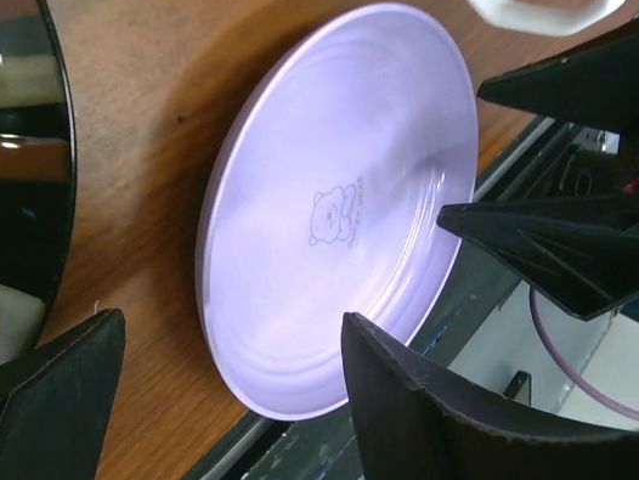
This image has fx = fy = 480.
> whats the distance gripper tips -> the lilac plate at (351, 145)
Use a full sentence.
From the fingertips, the distance to the lilac plate at (351, 145) comes to 0.127 m.
